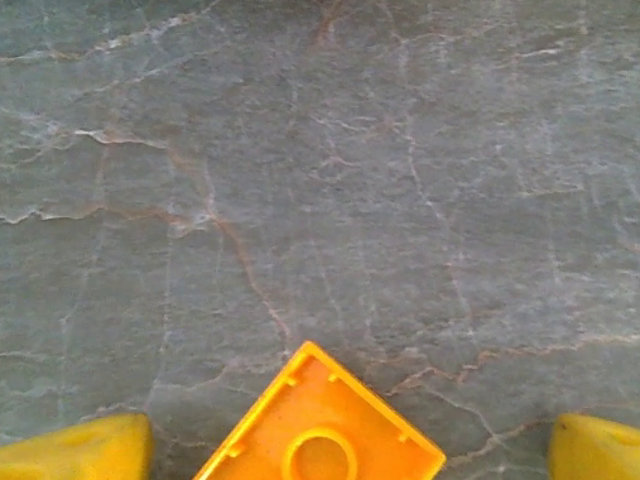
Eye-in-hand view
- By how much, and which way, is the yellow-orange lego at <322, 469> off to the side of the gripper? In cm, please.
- left: 0.5 cm
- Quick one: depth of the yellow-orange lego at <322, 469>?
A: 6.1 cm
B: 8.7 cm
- B
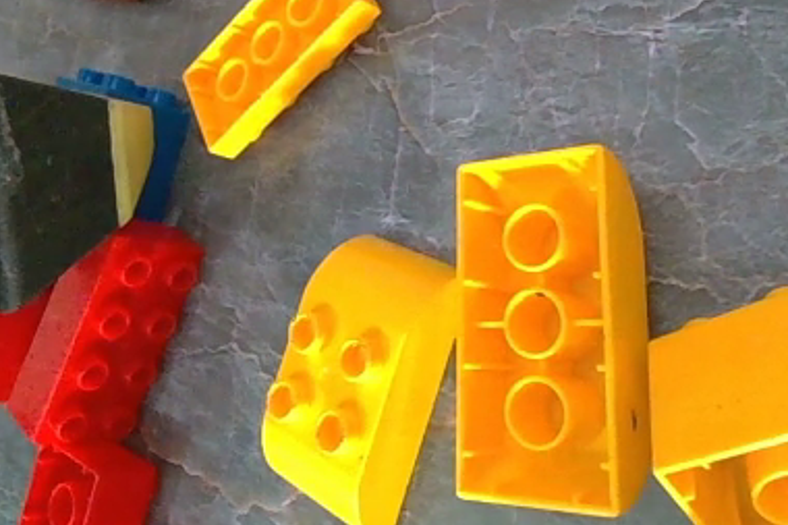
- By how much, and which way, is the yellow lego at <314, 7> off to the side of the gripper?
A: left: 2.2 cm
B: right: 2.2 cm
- A
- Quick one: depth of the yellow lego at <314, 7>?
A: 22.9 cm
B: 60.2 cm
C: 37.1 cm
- A
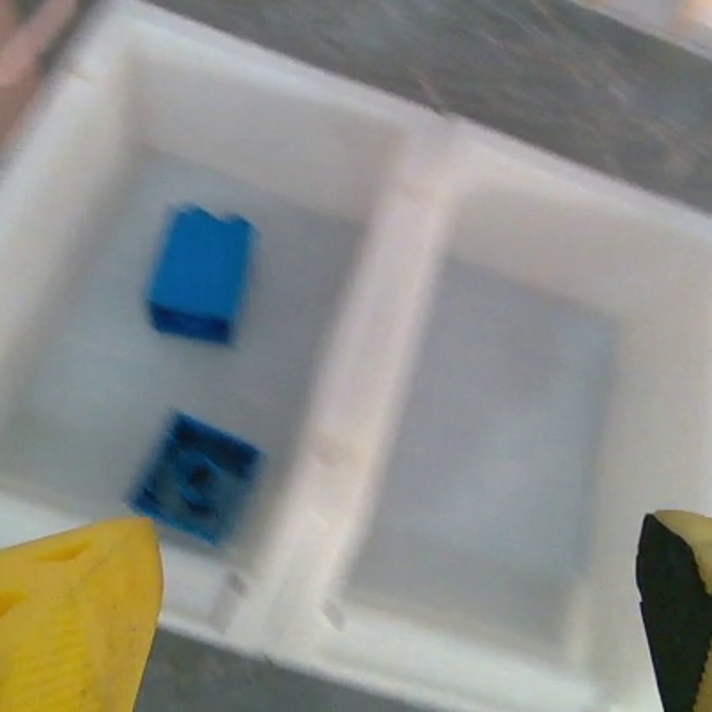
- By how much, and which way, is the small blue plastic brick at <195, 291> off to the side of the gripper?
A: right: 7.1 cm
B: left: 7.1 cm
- B
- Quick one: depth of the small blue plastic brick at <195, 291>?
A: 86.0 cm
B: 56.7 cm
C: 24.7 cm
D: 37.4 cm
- C
